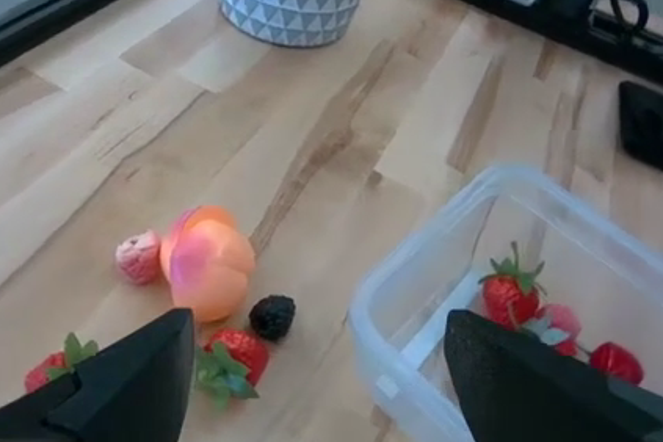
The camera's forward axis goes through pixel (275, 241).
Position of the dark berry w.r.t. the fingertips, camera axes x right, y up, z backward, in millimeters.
(-12, -22, -174)
